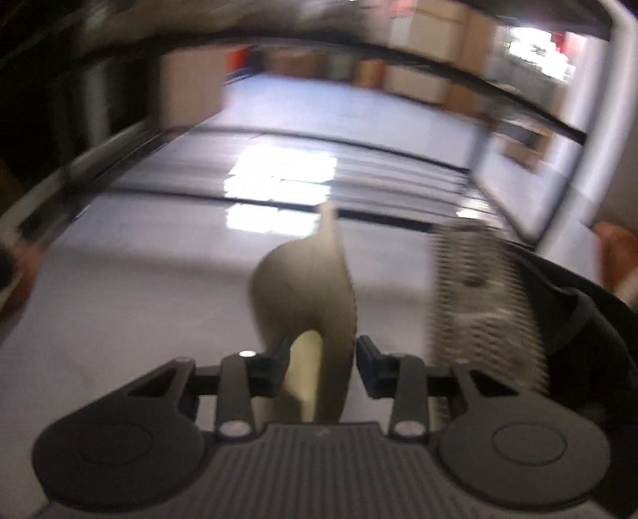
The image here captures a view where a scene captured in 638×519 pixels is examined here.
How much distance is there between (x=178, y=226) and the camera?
38.5 centimetres

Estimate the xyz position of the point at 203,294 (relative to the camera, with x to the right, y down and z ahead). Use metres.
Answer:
(-0.128, 0.024, 0.305)

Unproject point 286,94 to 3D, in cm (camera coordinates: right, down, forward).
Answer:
(-17.1, -89.1, 128.9)

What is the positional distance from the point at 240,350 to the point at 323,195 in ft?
1.069

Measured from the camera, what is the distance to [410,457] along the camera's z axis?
4.9 centimetres

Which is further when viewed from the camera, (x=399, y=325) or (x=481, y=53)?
(x=481, y=53)

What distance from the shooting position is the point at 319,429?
60 millimetres

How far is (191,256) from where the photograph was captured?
344mm

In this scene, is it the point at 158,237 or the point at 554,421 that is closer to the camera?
the point at 554,421

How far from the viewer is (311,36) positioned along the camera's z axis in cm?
23.1

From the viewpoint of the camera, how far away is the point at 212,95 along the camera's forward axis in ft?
2.449

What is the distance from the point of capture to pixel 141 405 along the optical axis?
61 millimetres

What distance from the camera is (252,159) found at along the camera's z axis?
1.904 ft

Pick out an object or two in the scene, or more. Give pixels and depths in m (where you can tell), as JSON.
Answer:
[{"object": "black shoe rack", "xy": [280, 205], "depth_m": 0.375}, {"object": "beige high heel shoe", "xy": [306, 288]}]

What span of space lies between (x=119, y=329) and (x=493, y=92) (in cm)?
51.0

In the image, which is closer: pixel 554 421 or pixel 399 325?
pixel 554 421

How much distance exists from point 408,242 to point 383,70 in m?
2.520

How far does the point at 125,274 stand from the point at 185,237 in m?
0.099
